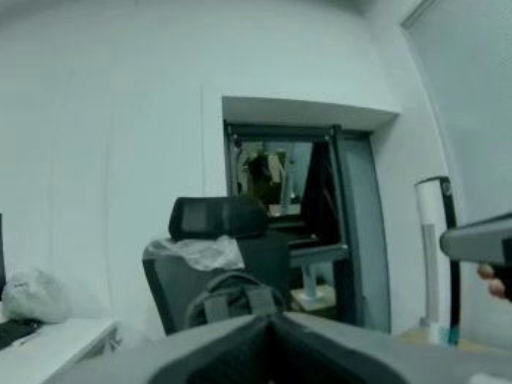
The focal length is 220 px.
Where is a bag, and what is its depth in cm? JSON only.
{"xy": [230, 296], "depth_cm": 55.2}
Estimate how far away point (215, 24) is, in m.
1.099
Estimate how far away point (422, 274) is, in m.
1.176
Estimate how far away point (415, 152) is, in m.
1.185
